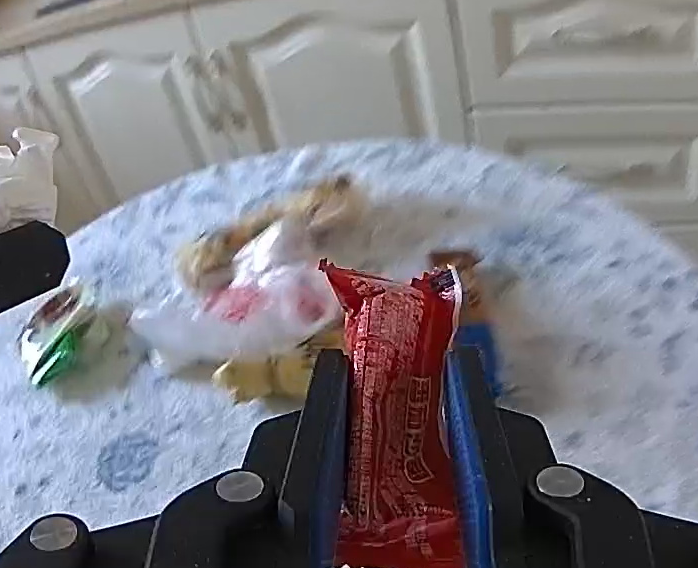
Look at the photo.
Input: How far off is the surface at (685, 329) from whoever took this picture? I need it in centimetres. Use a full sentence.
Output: Measured from the camera, the surface at (685, 329) is 28.6 centimetres away.
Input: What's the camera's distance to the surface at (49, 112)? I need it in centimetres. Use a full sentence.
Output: The range from the camera to the surface at (49, 112) is 106.4 centimetres.
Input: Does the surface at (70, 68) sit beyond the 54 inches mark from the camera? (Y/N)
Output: N
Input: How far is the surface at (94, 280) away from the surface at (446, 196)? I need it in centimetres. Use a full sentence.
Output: Taking depth into account, the surface at (94, 280) and the surface at (446, 196) are 26.7 centimetres apart.
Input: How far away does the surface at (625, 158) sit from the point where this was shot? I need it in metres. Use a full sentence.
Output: The camera sees the surface at (625, 158) at a depth of 0.823 metres.
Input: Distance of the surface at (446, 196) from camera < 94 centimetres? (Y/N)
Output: Y
